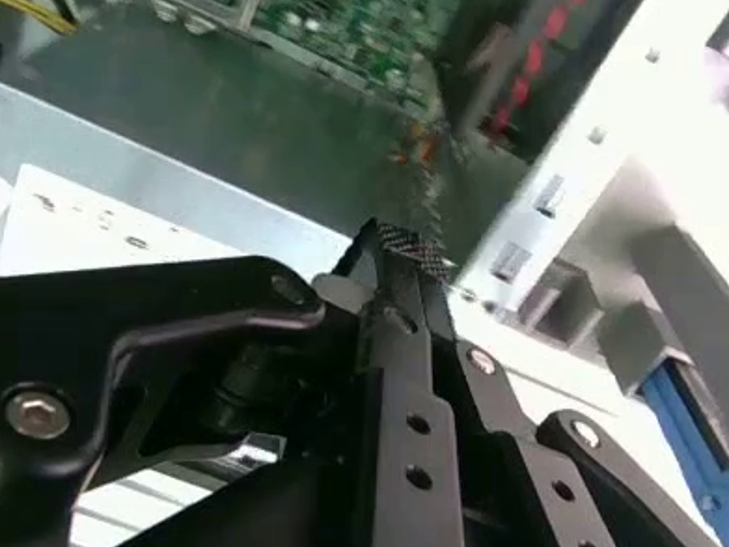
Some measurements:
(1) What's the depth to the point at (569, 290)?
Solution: 0.383 m
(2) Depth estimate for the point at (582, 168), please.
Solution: 0.189 m
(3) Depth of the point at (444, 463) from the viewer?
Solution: 0.087 m
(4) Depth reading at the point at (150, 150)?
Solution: 0.204 m
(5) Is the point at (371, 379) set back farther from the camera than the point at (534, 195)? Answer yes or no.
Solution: No
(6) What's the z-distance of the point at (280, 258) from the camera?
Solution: 0.220 m
